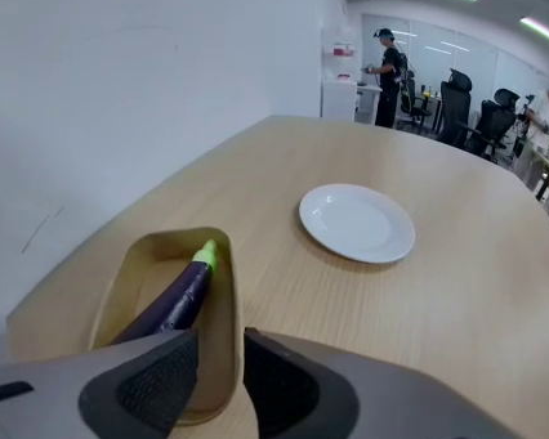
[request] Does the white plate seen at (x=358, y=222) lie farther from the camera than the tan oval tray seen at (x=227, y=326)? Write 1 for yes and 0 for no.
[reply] 1
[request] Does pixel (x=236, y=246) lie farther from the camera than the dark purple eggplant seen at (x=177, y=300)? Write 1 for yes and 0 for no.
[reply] 1
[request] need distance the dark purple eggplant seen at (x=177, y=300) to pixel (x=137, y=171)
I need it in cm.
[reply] 30.9 cm
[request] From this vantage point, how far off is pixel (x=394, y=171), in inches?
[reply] 15.0 in
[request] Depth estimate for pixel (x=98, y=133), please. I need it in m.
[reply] 0.220 m
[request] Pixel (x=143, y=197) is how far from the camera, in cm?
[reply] 32.3 cm
